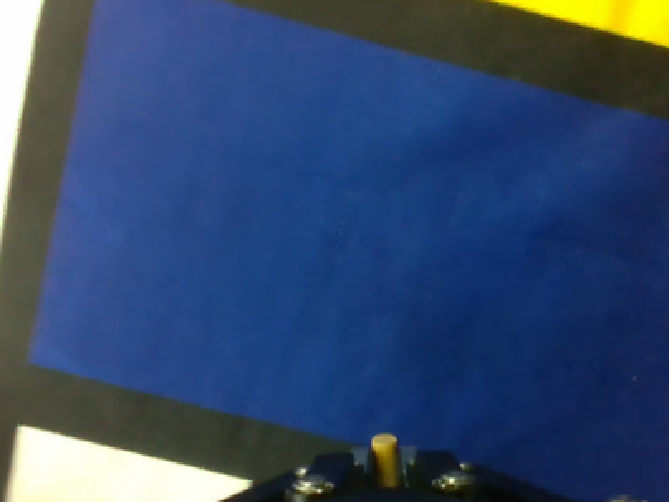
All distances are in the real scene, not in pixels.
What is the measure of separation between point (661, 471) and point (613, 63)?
0.164 meters

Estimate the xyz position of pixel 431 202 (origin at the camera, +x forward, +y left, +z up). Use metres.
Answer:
(0.294, -0.038, 0.019)

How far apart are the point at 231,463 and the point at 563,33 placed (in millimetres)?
216

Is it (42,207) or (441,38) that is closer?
(441,38)

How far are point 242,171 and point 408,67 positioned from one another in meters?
0.077

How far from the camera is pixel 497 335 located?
0.974 feet

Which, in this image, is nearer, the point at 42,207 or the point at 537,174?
the point at 537,174

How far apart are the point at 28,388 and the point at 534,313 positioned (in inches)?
8.19

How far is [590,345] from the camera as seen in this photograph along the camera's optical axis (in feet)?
0.963

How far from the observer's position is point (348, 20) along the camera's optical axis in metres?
0.289

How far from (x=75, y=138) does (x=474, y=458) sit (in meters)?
0.204

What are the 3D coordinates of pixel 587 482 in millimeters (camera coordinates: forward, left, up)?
(299, -103, -95)

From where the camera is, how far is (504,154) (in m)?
0.288

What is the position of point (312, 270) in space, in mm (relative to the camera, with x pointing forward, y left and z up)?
(302, 9, -8)

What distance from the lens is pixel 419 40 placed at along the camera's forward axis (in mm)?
287

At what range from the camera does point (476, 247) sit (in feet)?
0.964

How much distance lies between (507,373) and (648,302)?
6.3cm

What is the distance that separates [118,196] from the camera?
1.006ft

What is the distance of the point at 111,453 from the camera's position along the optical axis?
31.8 centimetres

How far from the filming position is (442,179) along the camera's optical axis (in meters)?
0.292
